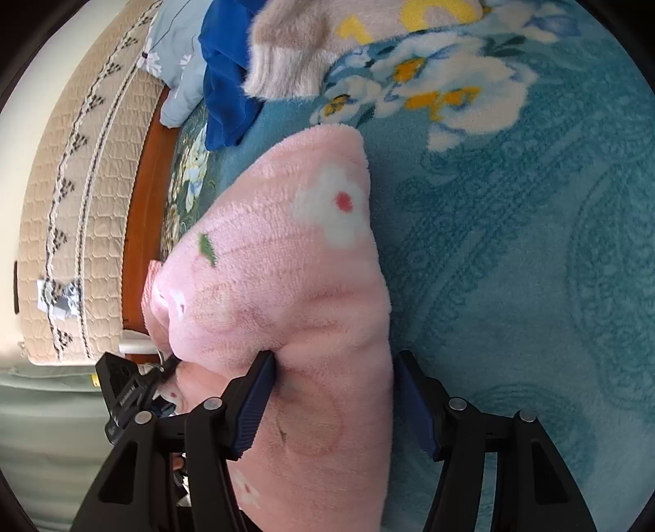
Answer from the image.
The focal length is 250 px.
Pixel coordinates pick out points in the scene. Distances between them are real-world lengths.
d(the point at (x=283, y=208), the point at (x=455, y=355)): 9.9 cm.
the point at (x=283, y=208) camera depth: 10.0 cm.
depth offset the point at (x=267, y=377) relative to the point at (x=510, y=448): 5.0 cm.
dist the point at (x=267, y=377) to the point at (x=209, y=448): 4.9 cm.
the point at (x=209, y=448) camera distance: 5.4 cm.
